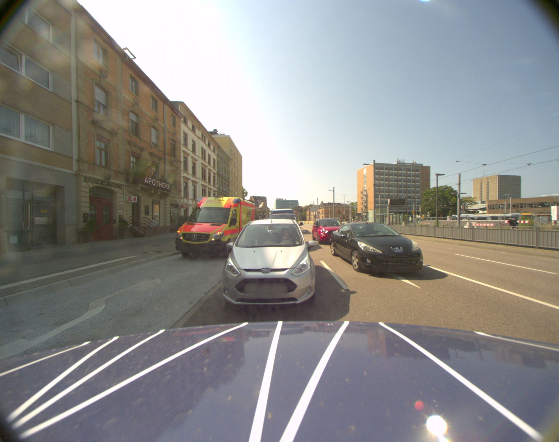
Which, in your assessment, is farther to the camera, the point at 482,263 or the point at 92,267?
the point at 482,263

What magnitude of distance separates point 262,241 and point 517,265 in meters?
9.11

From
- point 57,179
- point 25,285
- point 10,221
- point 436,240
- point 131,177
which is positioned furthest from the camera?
point 131,177

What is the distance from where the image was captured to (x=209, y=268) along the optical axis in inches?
270

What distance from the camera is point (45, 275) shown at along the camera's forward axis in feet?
17.7

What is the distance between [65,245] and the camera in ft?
39.5

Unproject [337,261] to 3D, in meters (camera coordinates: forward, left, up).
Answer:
(7.81, -2.27, -1.51)

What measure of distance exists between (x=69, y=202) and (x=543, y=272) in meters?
22.4

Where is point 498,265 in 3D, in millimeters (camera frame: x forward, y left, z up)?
(6993, -7761, -1500)

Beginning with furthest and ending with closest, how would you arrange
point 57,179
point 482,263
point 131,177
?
point 131,177, point 57,179, point 482,263

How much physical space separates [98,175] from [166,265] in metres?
12.3

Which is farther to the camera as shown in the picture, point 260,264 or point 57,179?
point 57,179

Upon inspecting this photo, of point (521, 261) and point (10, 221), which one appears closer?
point (521, 261)

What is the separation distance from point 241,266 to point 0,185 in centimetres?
1413

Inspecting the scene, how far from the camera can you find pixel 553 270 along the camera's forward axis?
640cm

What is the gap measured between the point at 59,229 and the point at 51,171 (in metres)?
3.42

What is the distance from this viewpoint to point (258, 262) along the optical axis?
3483 mm

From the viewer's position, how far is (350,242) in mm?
6906

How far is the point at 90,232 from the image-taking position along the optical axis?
42.6ft

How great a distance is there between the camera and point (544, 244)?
828 cm

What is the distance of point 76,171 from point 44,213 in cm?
305

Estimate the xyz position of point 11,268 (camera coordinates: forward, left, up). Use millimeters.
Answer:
(6382, 8732, -1466)

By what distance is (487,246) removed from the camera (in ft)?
34.3
